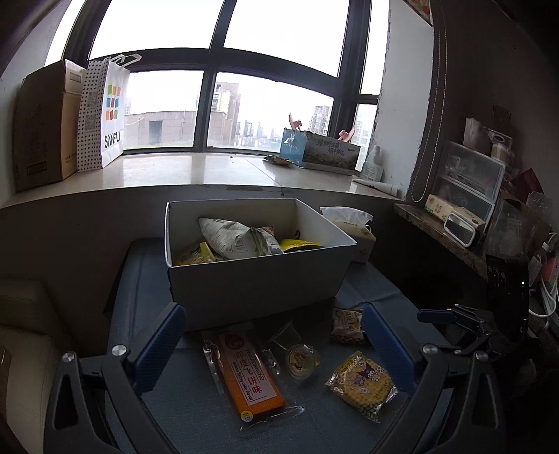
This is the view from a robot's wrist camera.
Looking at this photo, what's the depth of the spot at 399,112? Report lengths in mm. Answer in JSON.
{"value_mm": 687}

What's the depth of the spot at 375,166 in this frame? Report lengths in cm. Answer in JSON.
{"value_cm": 82.4}

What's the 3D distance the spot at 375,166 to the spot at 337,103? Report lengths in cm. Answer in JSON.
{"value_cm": 48.6}

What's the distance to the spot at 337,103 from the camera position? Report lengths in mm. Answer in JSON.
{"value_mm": 991}

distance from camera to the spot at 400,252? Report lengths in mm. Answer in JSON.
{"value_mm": 911}

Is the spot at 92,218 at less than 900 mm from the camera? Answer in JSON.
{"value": true}

